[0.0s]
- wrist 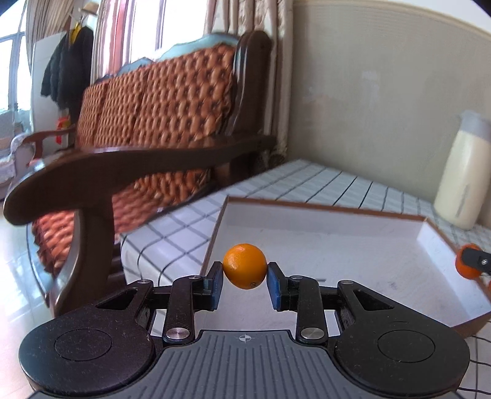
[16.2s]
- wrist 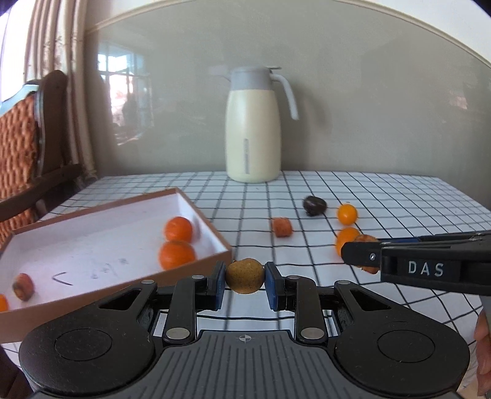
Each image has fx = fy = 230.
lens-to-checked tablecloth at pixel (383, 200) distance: 42.8 centimetres
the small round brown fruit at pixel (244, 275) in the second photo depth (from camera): 13.2 centimetres
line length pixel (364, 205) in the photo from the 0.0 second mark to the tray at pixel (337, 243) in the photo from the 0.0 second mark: 17.8 centimetres
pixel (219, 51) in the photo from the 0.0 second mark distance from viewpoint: 55.7 centimetres
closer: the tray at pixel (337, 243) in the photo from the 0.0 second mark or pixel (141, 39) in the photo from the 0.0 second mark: the tray at pixel (337, 243) in the photo from the 0.0 second mark
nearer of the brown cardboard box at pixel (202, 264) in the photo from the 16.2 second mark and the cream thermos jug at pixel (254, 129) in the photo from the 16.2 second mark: the brown cardboard box
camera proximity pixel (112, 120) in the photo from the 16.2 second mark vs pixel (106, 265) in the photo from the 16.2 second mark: pixel (106, 265) in the photo from the 16.2 second mark
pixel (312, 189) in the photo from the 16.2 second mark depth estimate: 49.0 centimetres
